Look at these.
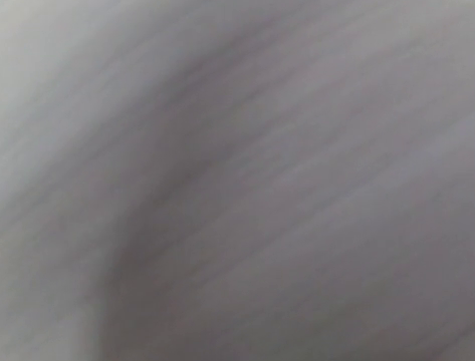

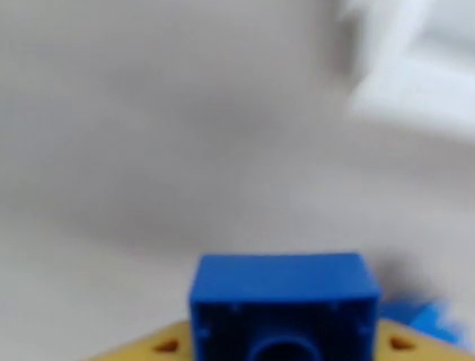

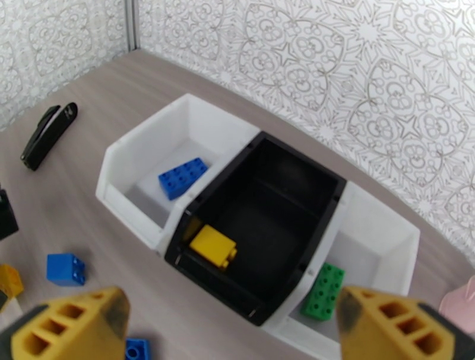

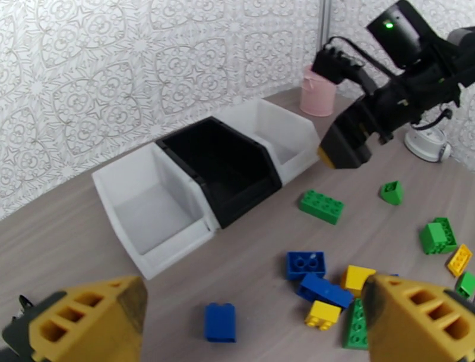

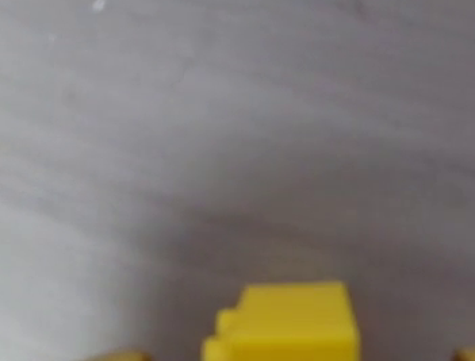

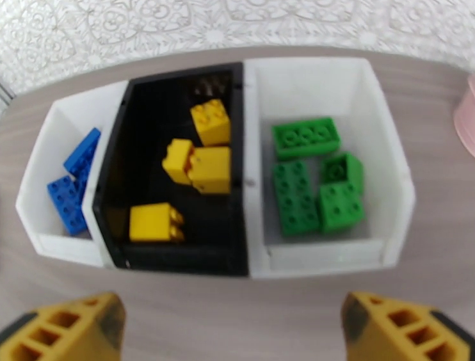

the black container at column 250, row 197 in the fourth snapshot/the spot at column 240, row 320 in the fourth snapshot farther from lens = black container at column 250, row 197 in the fourth snapshot
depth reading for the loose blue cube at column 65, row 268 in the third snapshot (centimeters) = 20.9
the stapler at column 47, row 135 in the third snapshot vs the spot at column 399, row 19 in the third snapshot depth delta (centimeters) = 11.0
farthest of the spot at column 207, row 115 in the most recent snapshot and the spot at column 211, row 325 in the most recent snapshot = spot at column 207, row 115 in the most recent snapshot
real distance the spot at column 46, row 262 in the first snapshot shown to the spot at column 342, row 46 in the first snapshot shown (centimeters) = 9.6
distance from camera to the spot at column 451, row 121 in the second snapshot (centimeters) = 17.6
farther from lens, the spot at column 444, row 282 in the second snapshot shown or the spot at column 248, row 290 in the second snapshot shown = spot at column 444, row 282 in the second snapshot shown
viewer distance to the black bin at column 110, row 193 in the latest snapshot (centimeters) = 20.2
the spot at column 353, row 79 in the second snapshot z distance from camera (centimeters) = 20.3
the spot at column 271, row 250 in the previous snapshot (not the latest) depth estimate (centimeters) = 11.2
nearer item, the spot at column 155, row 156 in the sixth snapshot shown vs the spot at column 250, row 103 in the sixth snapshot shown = spot at column 250, row 103 in the sixth snapshot shown
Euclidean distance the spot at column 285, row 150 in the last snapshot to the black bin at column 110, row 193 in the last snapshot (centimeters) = 15.9
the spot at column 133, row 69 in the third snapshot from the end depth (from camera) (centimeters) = 44.6
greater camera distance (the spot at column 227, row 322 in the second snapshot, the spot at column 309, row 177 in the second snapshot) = spot at column 309, row 177 in the second snapshot
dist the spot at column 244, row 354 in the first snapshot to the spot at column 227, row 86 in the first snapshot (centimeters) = 6.5
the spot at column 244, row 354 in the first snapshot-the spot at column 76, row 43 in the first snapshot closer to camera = spot at column 244, row 354 in the first snapshot
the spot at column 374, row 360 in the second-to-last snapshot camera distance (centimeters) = 11.1
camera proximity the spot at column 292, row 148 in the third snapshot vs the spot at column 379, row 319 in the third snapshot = spot at column 379, row 319 in the third snapshot
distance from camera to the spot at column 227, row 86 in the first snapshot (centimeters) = 10.3
